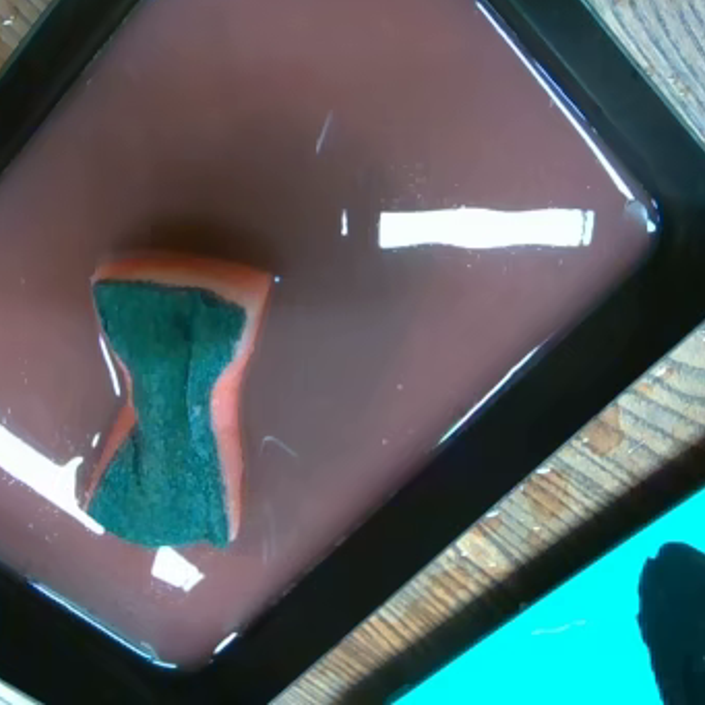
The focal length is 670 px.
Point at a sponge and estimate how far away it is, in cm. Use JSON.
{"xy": [180, 302], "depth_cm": 19.3}
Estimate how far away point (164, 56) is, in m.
0.20
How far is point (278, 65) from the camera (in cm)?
20.0
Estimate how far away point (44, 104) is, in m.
0.19
